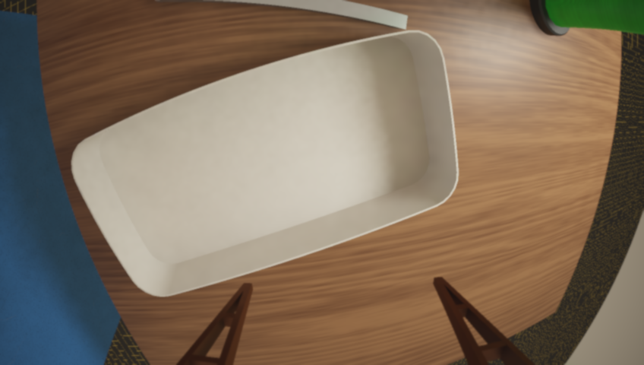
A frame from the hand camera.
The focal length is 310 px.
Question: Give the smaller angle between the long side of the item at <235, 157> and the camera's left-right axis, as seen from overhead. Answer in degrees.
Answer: 15 deg

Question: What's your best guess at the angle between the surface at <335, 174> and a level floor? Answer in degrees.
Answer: 0 deg

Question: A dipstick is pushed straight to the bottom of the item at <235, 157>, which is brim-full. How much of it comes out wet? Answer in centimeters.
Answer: 6 cm

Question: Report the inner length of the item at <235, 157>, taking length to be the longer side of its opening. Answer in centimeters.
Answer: 36 cm

